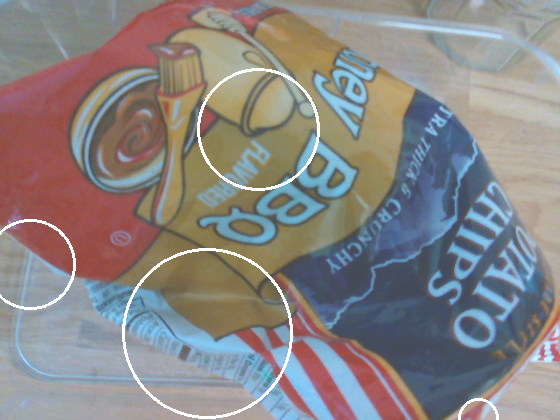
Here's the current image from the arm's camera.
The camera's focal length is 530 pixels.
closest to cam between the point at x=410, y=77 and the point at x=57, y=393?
Looks like the point at x=57, y=393.
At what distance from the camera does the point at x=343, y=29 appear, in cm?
That's 33.7cm.
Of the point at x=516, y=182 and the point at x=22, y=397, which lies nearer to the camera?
I'd say the point at x=22, y=397.
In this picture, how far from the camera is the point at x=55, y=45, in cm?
That's 30.6cm.
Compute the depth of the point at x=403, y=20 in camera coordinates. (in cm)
The point at x=403, y=20 sits about 34.5cm away.
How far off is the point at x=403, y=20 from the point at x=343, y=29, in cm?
4.1cm or so.
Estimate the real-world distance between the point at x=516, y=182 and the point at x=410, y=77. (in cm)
Just about 9.1cm.
